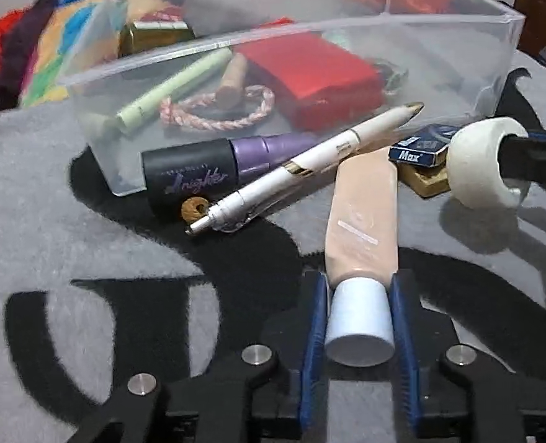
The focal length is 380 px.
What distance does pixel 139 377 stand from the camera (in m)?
0.078

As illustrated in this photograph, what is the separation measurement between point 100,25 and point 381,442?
27.3 cm

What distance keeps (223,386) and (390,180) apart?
12.7 centimetres

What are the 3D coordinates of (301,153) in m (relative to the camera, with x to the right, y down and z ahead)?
(0.013, -0.032, 0.180)

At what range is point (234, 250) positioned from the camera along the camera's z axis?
0.549 ft

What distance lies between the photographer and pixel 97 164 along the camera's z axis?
21.5 cm

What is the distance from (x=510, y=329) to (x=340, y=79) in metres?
0.142

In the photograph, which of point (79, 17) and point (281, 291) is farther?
point (79, 17)

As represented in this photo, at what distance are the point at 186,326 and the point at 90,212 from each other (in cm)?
9.0

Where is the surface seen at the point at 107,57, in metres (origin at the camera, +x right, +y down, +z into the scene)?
(-0.118, -0.105, 0.225)

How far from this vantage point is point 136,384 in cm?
7.5

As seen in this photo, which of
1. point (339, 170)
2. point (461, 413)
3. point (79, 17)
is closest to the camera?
point (461, 413)

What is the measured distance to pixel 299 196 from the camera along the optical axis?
0.614 ft

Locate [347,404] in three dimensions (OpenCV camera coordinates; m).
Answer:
(0.022, 0.063, 0.118)

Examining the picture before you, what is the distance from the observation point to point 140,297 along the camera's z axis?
0.505ft

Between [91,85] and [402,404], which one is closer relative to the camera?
[402,404]

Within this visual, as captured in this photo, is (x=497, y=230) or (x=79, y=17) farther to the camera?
(x=79, y=17)

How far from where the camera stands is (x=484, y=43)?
0.589 feet

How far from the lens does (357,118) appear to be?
0.203 m

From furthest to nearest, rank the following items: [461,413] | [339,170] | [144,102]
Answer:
[339,170] > [144,102] > [461,413]

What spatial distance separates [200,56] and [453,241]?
0.140 m

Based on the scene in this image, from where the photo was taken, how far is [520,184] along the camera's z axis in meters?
0.138

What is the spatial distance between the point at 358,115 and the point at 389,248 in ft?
0.325
